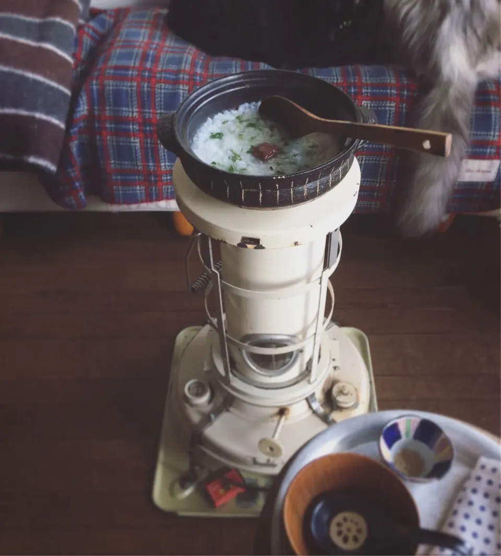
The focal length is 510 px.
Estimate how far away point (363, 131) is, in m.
0.69
